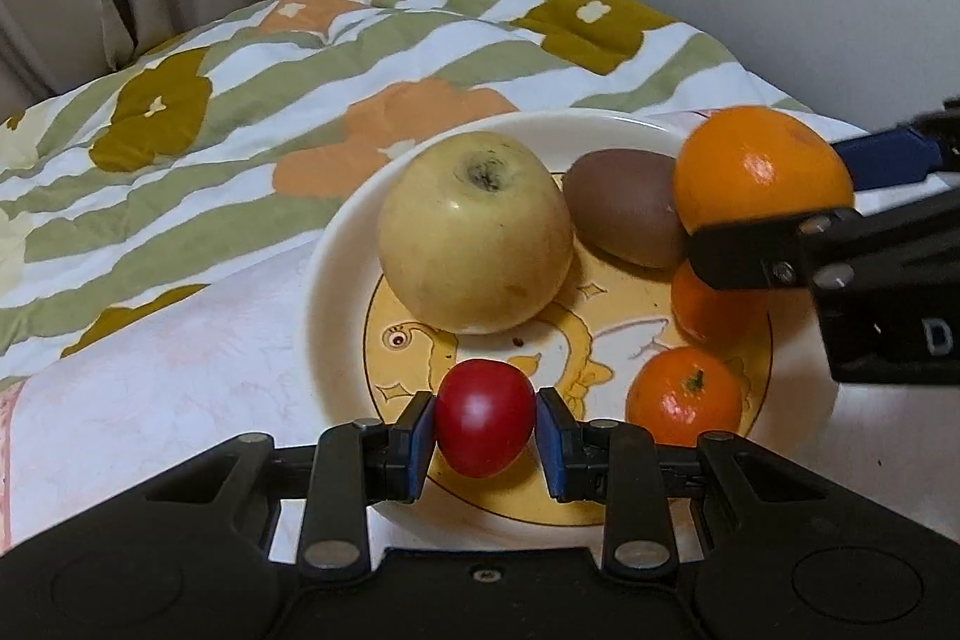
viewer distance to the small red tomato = 140mm.
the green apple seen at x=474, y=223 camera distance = 165mm.
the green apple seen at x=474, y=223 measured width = 68mm.
